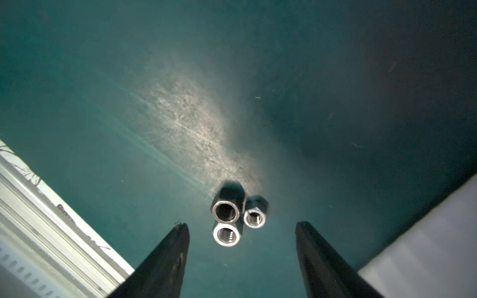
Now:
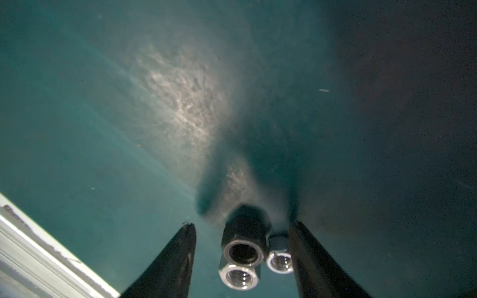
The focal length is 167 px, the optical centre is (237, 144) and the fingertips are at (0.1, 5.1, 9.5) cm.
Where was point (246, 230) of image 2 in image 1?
[226, 196]
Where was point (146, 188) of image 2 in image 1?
[158, 176]
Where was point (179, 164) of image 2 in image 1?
[179, 155]
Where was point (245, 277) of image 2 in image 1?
[231, 235]
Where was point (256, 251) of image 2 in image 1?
[233, 209]
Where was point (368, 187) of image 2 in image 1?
[301, 156]
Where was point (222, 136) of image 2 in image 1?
[204, 133]
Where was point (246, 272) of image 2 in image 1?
[230, 228]
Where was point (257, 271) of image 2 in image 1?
[239, 228]
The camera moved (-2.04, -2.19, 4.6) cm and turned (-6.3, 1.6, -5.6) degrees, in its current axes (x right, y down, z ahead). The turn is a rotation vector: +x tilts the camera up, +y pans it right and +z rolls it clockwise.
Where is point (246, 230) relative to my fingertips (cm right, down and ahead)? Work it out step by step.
Same point in image 1: (226, 196)
Lens distortion: small
Corrected for the turn = (226, 196) rotated by (6.3, -1.6, 5.6) degrees = (218, 175)
Parallax in y = 175 − 230 = -55 px
Pixels from centre = 175 − 144 = 31 px
Depth = (focal length × move down − pixels from centre × move ahead) / parallax = (167 × (-2.19) − 31 × 4.6) / (-55) = (-365.73 − 142.6) / (-55) = -508.33 / (-55) = 9.2 cm
Right of the camera ≈ 0.5 cm
Down from the camera ≈ 4.4 cm
Offset = (right, down, depth) − fingertips = (0.5, 4.4, 9.2) − (0.1, 5.1, 9.5) = (0.4, -0.7, -0.3) cm
Between the fingers? yes
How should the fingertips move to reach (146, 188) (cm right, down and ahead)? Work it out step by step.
Same point in image 1: (158, 176)
Lens distortion: small
Corrected for the turn = (158, 176) rotated by (6.3, -1.6, 5.6) degrees = (151, 150)
Parallax in y = 150 − 188 = -38 px
Pixels from centre = 150 − 144 = 6 px
Depth = (focal length × move down − pixels from centre × move ahead) / parallax = (167 × (-2.19) − 6 × 4.6) / (-38) = (-365.73 − 27.6) / (-38) = -393.33 / (-38) = 10.4 cm
Right of the camera = (x − centre x) × depth / focal length = (146 − 237) × 10.4 / 167 = -5.7 cm
Down from the camera = (y − centre y) × depth / focal length = (188 − 144) × 10.4 / 167 = 2.7 cm
Offset = (right, down, depth) − fingertips = (-5.7, 2.7, 10.4) − (0.1, 5.1, 9.5) = (-5.8, -2.4, 0.9) cm
Between the fingers? no
